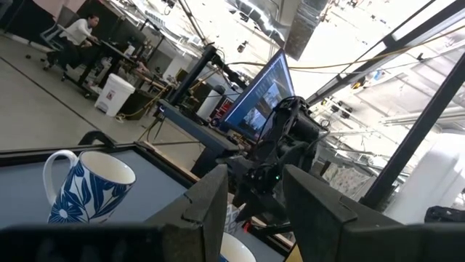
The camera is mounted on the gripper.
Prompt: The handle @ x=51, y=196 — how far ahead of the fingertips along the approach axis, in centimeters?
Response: 16.8

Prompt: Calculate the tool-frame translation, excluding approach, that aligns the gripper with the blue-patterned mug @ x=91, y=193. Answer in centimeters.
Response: left: 18.6 and down: 11.1

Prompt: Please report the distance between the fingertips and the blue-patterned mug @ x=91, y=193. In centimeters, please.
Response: 26.1

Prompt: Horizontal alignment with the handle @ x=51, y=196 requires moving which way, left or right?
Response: left

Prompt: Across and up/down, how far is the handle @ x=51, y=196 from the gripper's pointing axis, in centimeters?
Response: left: 25.8 and down: 13.2

